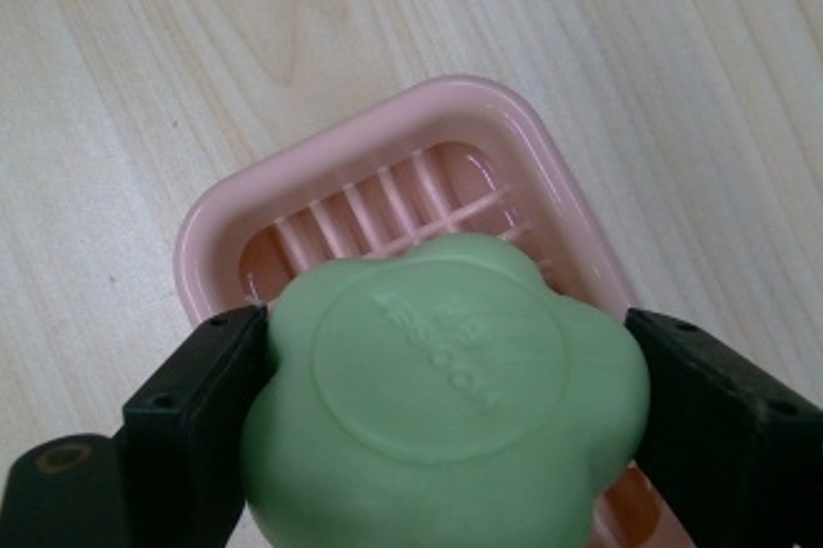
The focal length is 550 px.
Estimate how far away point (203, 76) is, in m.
0.15
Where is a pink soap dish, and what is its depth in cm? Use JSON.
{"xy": [439, 166], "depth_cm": 13.3}
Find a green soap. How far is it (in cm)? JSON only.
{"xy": [444, 431], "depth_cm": 6.9}
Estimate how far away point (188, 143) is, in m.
0.15
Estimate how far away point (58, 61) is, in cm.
15.0
